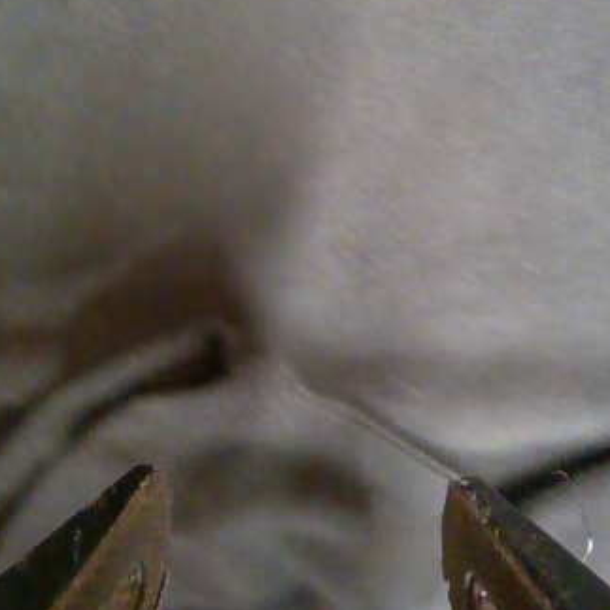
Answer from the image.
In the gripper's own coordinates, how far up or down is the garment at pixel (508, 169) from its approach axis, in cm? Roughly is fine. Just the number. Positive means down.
-3
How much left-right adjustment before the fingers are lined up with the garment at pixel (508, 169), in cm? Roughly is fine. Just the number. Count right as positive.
5
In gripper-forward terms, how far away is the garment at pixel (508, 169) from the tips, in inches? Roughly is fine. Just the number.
3
